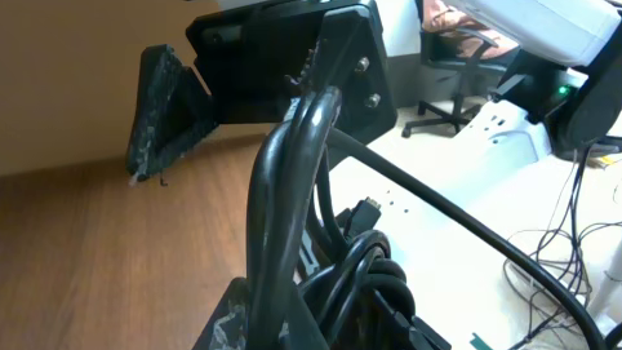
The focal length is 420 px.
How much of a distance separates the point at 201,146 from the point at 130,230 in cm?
29.2

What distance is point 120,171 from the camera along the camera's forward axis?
2.760ft

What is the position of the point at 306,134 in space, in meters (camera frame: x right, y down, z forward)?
(-0.001, -0.009, 0.089)

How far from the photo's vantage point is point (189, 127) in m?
0.257

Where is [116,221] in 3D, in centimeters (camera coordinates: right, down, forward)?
(-34.0, 8.2, 70.8)

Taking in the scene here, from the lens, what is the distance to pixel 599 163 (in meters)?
2.273

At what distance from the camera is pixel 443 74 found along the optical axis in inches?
114.68

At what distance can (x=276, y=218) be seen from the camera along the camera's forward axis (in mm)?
84

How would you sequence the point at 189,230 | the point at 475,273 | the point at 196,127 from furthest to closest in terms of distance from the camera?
the point at 475,273 → the point at 189,230 → the point at 196,127

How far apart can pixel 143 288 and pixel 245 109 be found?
1.417ft

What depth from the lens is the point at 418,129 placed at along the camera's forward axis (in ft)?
9.366

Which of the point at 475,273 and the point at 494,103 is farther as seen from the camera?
the point at 475,273

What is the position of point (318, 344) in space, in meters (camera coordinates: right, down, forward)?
(0.001, 0.026, 0.067)

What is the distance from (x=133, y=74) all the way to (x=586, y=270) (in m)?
1.689

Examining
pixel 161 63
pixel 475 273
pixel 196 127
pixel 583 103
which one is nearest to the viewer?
pixel 161 63

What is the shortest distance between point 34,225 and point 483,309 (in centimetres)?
159.0

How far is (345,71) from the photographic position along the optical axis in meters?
0.192

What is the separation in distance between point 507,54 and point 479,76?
26.07 inches

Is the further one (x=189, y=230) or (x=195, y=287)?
(x=189, y=230)

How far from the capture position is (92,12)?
2.344 feet

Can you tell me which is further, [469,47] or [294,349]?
[469,47]

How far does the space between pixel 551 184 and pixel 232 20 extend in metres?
2.520

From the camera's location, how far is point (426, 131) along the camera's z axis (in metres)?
2.833
